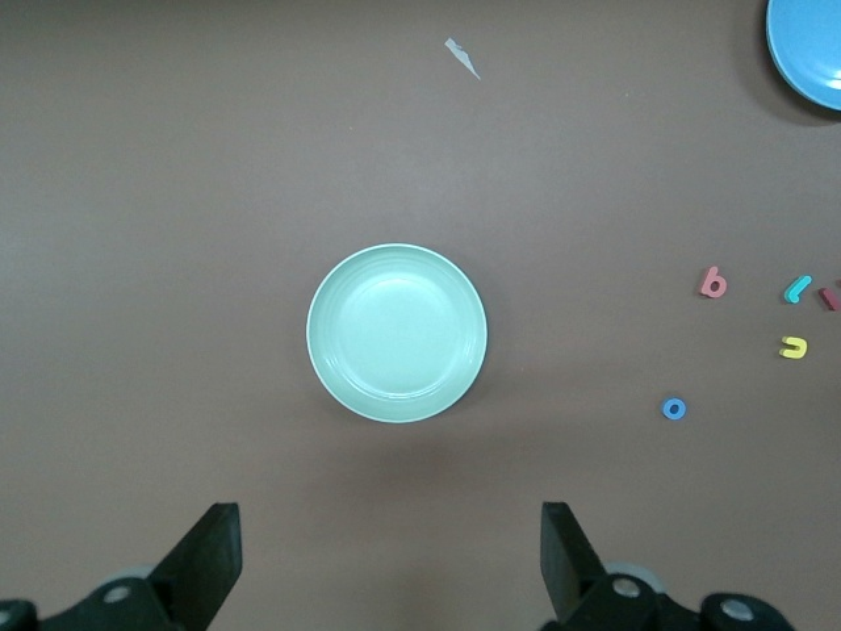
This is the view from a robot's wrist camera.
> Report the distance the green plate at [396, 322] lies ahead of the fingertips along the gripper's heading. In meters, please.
about 0.416 m
